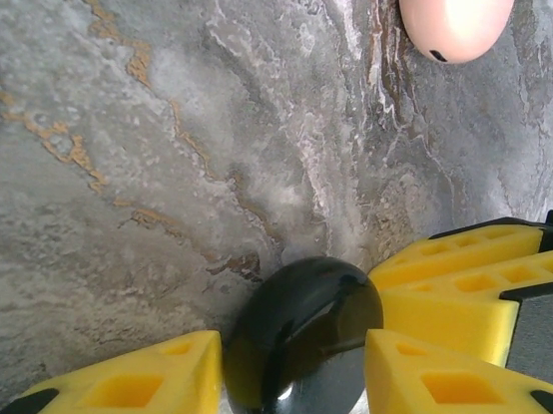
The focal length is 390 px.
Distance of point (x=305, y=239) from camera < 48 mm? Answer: No.
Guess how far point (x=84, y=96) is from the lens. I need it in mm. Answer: 66 mm.
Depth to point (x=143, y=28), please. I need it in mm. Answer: 70 mm.
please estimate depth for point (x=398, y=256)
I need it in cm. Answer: 14.3 cm.
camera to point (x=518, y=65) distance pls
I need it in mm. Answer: 194 mm.
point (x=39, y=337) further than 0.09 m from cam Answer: No.
